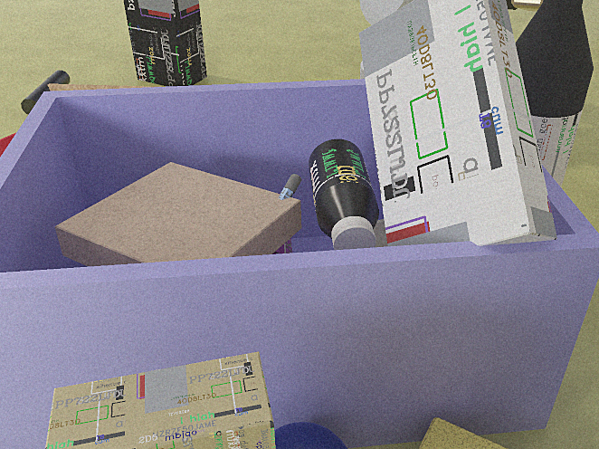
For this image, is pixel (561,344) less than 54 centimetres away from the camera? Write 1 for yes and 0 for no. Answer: 1
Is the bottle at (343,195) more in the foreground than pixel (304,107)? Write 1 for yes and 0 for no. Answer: 1
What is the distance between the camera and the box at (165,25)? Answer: ~89 centimetres
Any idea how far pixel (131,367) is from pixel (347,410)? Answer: ~14 centimetres
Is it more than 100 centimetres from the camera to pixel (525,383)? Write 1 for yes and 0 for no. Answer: 0
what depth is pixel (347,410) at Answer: ~40 centimetres
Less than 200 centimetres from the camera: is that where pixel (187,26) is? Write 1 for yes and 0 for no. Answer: 1
